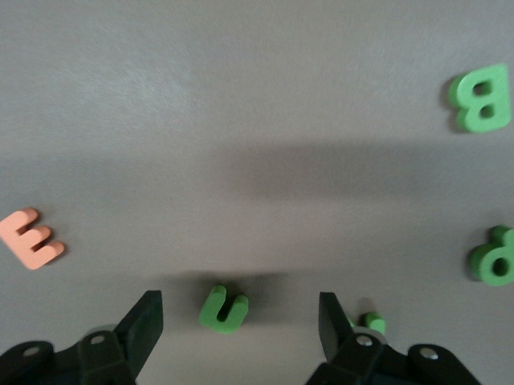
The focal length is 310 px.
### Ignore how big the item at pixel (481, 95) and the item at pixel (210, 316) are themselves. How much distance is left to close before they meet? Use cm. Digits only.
14.7

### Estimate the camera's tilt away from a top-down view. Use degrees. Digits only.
12

